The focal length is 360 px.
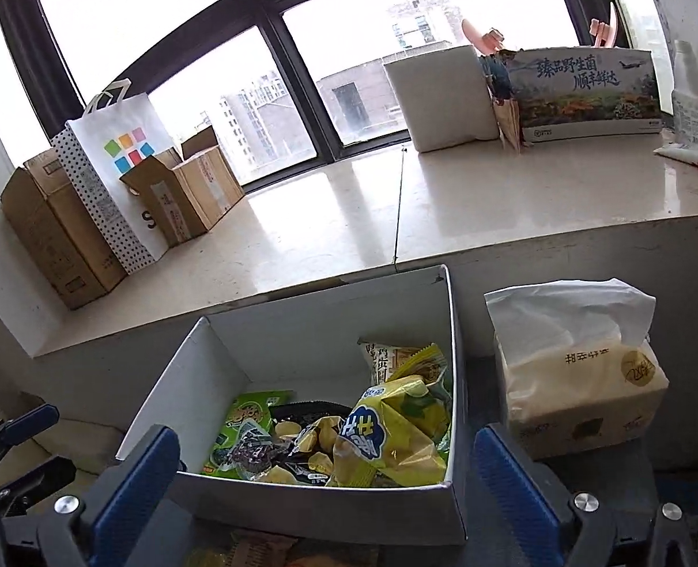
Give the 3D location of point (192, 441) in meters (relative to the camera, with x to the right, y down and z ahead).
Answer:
(-0.173, 0.171, 0.336)

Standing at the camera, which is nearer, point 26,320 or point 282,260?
point 282,260

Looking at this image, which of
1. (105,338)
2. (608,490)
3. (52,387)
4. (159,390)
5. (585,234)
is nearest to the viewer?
(608,490)

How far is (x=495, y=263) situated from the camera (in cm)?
30.2

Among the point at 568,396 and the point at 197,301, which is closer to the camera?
the point at 568,396

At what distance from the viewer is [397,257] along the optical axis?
335mm

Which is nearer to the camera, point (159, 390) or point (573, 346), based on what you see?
point (573, 346)

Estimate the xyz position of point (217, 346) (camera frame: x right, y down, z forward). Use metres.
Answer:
(-0.163, 0.076, 0.414)

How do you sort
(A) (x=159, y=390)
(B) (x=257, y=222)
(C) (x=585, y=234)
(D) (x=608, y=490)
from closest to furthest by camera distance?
(D) (x=608, y=490), (C) (x=585, y=234), (A) (x=159, y=390), (B) (x=257, y=222)

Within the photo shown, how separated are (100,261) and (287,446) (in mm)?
674

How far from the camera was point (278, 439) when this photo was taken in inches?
12.84

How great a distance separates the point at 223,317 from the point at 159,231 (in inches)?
18.86

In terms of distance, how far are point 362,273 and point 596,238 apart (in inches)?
9.00

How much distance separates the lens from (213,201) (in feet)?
2.490

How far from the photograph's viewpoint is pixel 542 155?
1.460 ft

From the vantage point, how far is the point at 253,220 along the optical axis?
0.644 meters

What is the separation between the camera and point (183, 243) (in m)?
0.746

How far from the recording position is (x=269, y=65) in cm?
73.6

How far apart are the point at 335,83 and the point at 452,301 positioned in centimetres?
69.8

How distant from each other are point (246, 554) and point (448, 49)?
730 mm

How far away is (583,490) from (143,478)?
0.296 meters

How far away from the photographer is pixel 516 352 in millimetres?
238

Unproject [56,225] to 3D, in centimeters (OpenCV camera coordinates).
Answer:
(-65.2, -15.7, 59.3)
